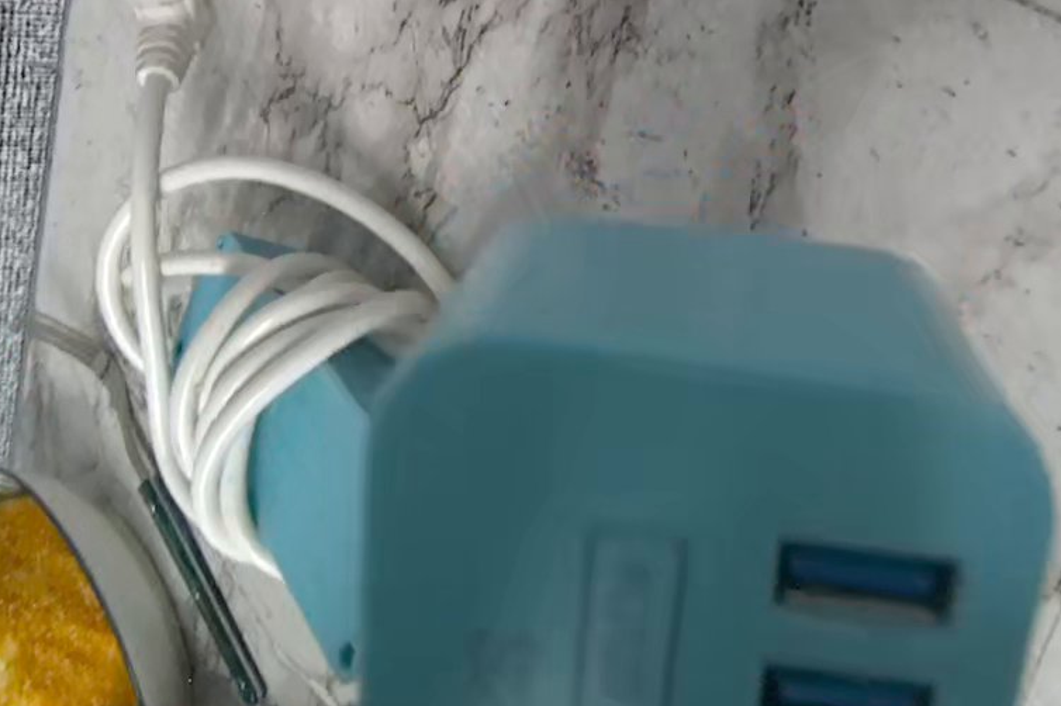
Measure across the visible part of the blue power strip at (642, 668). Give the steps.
Actual size ≈ 5.1 cm
Edges: (362, 656), (1017, 684)
Apparent size = √((1017 - 362)² + (684 - 656)²) = 656 px
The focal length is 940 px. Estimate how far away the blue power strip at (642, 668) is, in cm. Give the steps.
Distance = focal length × actual size / apparent size = 940 × 5.1 / 656 = 7.3 cm
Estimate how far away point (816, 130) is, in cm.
21.1
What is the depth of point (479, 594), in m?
0.072
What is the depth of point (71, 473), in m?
0.569
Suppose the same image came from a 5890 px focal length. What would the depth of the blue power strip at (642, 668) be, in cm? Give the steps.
Distance = focal length × actual size / apparent size = 5890 × 5.1 / 656 = 45.8 cm
